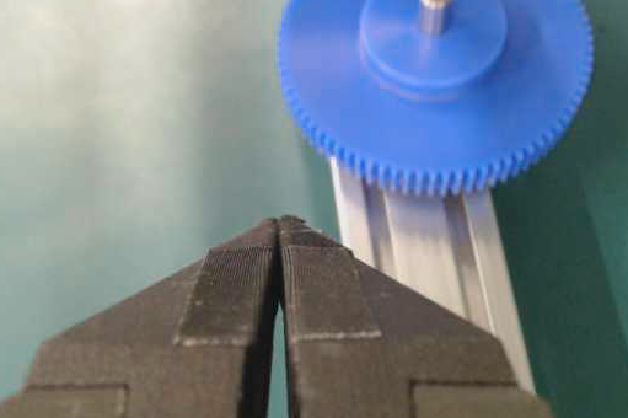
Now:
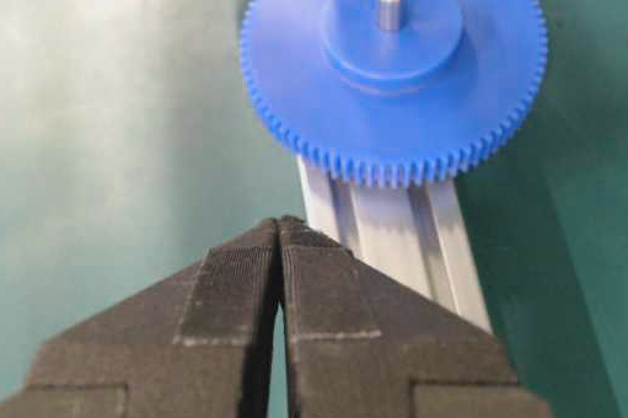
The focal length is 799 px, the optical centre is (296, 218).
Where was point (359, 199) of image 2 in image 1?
[393, 208]
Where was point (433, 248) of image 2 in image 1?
[467, 259]
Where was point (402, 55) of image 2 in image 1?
[442, 61]
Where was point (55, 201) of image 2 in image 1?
[82, 193]
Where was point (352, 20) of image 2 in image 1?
[393, 22]
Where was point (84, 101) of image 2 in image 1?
[112, 91]
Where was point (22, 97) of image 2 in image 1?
[50, 85]
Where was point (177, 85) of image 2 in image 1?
[208, 78]
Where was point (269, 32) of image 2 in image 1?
[307, 31]
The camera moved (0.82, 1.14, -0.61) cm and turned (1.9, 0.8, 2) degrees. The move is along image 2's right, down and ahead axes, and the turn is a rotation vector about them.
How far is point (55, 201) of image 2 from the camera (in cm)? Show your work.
Match in image 1: (82, 193)
Lens distortion: small
With the camera's turn undone = (82, 193) rotated by (-1.9, -0.8, -2) degrees = (70, 227)
Shift in y = 227 - 201 = 26 px
Pixels from centre = 227 - 218 = 9 px
Depth = (focal length * move down - pixels from centre * move ahead) / shift = (799 * 1.14 - 9 * (-0.61)) / 26 = (910.86 - (-5.49)) / 26 = 916.35 / 26 = 35.2 cm
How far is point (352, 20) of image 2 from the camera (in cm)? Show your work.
Match in image 1: (393, 22)
Lens distortion: small
With the camera's turn undone = (393, 22) rotated by (-1.9, -0.8, -2) degrees = (375, 47)
Shift in y = 47 - 20 = 27 px
Pixels from centre = 47 - 218 = -171 px
Depth = (focal length * move down - pixels from centre * move ahead) / shift = (799 * 1.14 - (-171) * (-0.61)) / 27 = (910.86 - 104.31) / 27 = 806.55 / 27 = 29.9 cm
